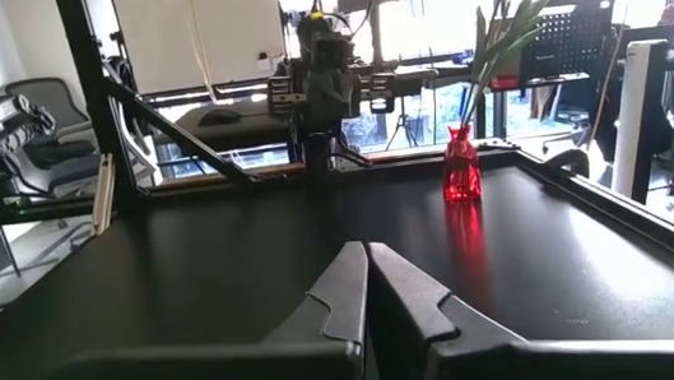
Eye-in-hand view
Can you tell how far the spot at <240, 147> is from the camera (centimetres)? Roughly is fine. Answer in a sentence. The spot at <240, 147> has a depth from the camera of 112 cm.
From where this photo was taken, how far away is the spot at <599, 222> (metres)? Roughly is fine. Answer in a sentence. The spot at <599, 222> is at a depth of 0.51 m.
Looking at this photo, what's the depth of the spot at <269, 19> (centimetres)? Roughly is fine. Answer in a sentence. From where the picture was taken, the spot at <269, 19> is about 314 cm away.
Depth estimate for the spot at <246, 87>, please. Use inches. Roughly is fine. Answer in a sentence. The spot at <246, 87> lies at roughly 128 in from the camera.
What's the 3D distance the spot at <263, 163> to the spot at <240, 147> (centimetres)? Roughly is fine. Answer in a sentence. A string stretched from the spot at <263, 163> to the spot at <240, 147> would measure 8 cm.
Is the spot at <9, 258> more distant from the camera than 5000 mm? nope
